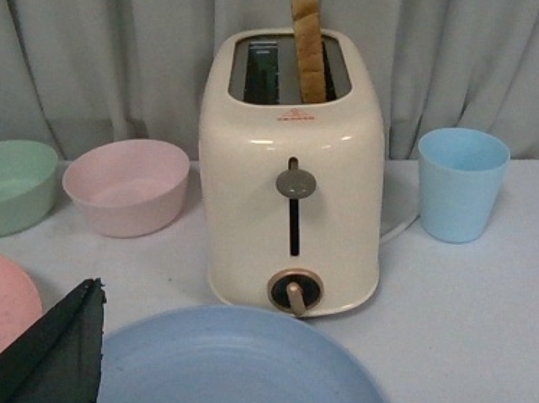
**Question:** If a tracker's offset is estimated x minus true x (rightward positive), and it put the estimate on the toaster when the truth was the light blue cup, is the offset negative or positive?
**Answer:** negative

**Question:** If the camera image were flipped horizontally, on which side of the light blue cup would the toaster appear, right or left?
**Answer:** right

